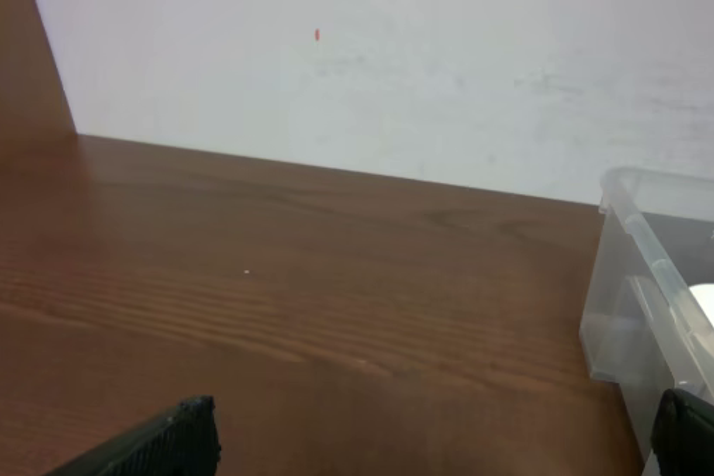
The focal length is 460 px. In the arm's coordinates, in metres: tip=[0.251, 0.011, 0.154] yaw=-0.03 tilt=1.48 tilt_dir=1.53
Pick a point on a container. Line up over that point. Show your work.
Container: pixel (694, 231)
Where the gripper would land: below the image
Error right in the image ≈ 0.223 m
Error up in the image ≈ 0.254 m
Image right, in the arm's axes = (cos(yaw), sin(yaw)) = (cos(-0.03), sin(-0.03)) = (1.000, -0.030)
Image up, in the arm's axes = (-sin(yaw), cos(yaw)) = (0.030, 1.000)
Move = error right × image right + error up × image up = 0.223 × (1.000, -0.030) + 0.254 × (0.030, 1.000) = (0.231, 0.247) m
New position = tip + move = (0.251, 0.011) + (0.231, 0.247) = (0.482, 0.258) m
Length of the move = √(0.231² + 0.247²) = 0.338 m
Already lined up (within 0.02 m)? 0.338 ≥ 0.02, so no
